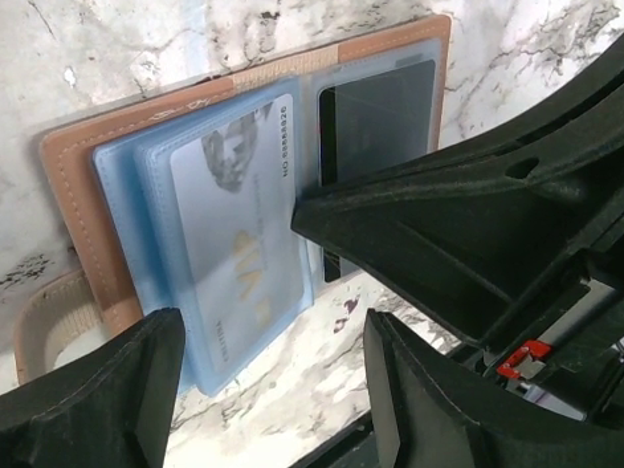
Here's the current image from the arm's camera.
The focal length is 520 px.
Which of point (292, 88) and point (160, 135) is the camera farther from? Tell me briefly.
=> I'd go with point (292, 88).
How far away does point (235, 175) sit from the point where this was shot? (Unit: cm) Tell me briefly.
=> Estimated at 16.0 centimeters.
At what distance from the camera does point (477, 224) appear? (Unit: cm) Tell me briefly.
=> I'd say 17.0 centimeters.
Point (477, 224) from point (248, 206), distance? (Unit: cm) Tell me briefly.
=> They're about 7.5 centimeters apart.
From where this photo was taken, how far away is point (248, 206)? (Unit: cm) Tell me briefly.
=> 16.9 centimeters.
